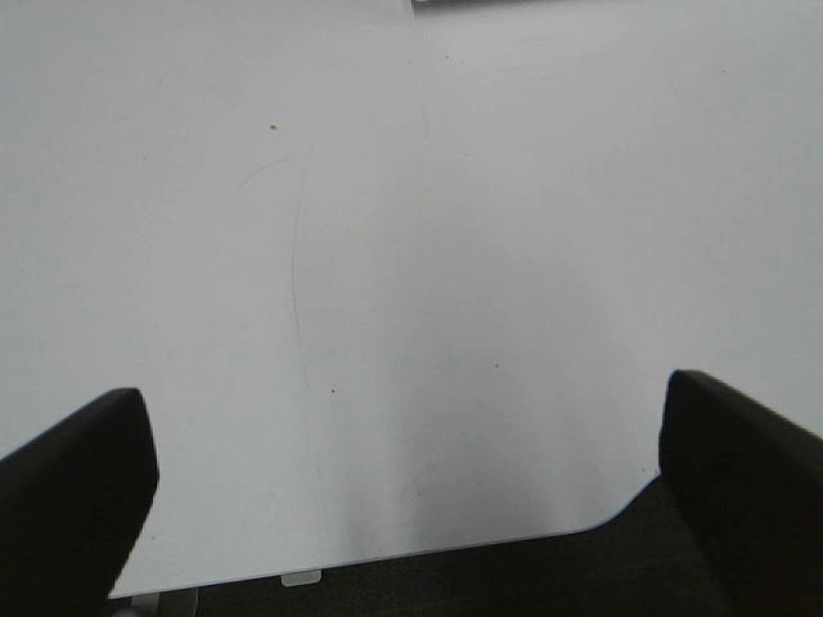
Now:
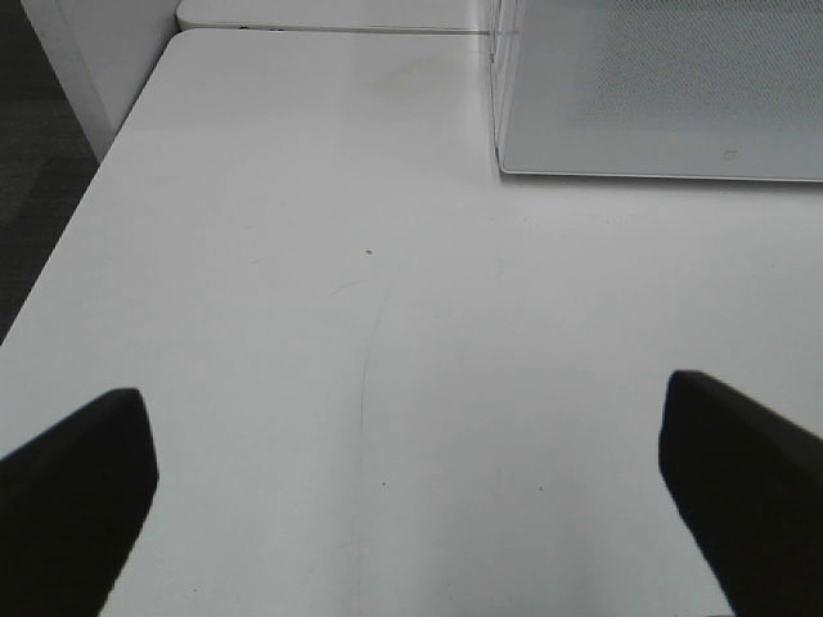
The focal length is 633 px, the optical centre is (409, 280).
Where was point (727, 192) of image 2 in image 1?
out of view
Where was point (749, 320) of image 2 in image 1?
[703, 139]
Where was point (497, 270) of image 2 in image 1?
[423, 126]
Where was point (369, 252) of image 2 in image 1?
[274, 127]
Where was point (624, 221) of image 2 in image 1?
[560, 42]
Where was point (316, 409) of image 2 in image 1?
[247, 322]
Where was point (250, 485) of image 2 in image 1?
[189, 417]
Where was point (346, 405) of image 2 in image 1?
[279, 312]
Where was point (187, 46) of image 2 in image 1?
out of view
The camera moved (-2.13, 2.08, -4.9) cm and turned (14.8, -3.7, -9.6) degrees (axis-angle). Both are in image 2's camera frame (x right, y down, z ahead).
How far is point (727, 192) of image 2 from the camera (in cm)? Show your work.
Same point in image 1: out of view, so can't triangulate
Depth by eye ≈ 52.6 cm
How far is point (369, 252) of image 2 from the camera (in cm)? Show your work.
Same point in image 1: (274, 127)
Lens distortion: small
Corrected for the turn = (274, 127) rotated by (-14.8, 3.7, 9.6) degrees = (333, 277)
Shift in x = 333 - 369 = -36 px
Pixels from centre = 333 - 409 = -76 px
Depth = (focal length × move right - pixels from centre × move ahead) / shift = (633 × (-2.13) - (-76) × (-4.9)) / (-36) = (-1348.29 - 372.4) / (-36) = -1720.69 / (-36) = 47.8 cm
